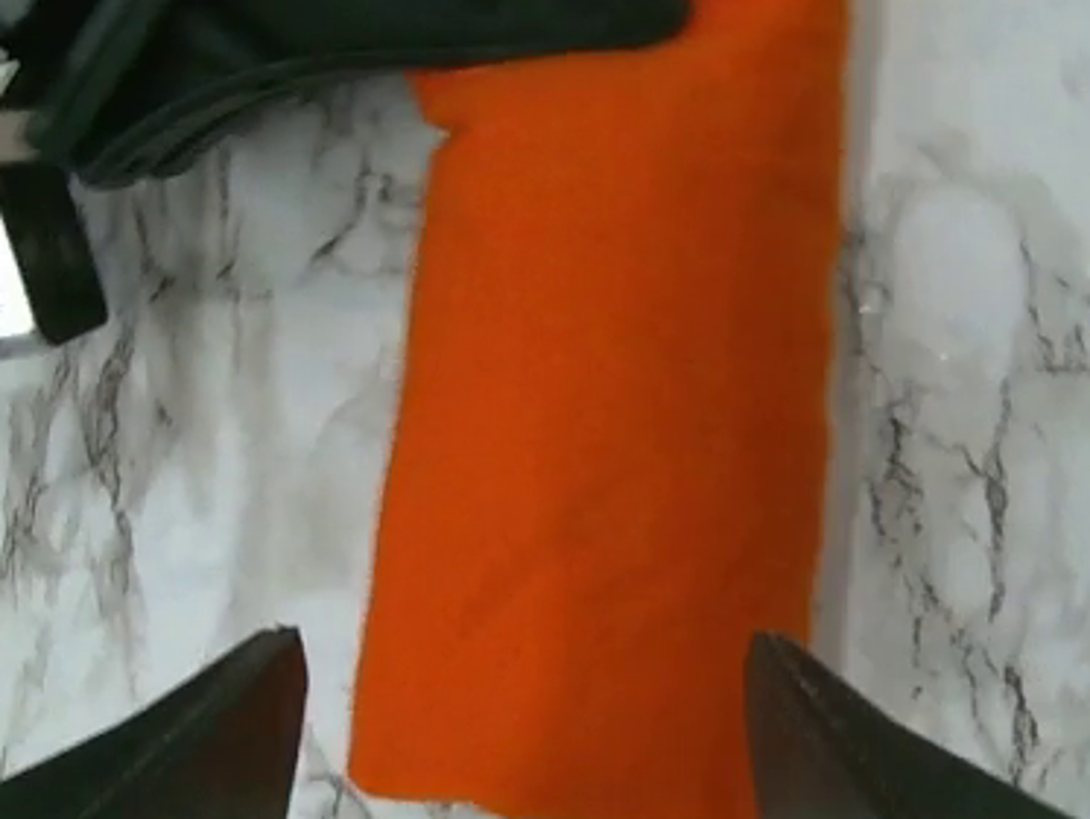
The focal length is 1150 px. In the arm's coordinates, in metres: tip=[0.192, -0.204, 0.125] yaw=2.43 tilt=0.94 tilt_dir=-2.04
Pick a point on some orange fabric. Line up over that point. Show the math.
Orange fabric: pixel (609, 463)
Spot straight below the gripper: (647, 624)
Gap right in the picture ~ -0.006 m
Gap up in the picture ~ 0.029 m
Picture right, in the arm's axes = (cos(yaw), sin(yaw)) = (cos(2.43), sin(2.43)) = (-0.757, 0.653)
Picture up, in the arm's axes = (-sin(yaw), cos(yaw)) = (-0.653, -0.757)
Move = gap right * picture right + gap up * picture up = -0.006 * (-0.757, 0.653) + 0.029 * (-0.653, -0.757) = (-0.014, -0.026) m
Goal = tip + move = (0.192, -0.204) + (-0.014, -0.026) = (0.178, -0.230) m
Length of the move = sqrt((-0.014)**2 + (-0.026)**2) = 0.030 m
Lined up before moving (within 0.02 m)? 0.030 >= 0.02, so no
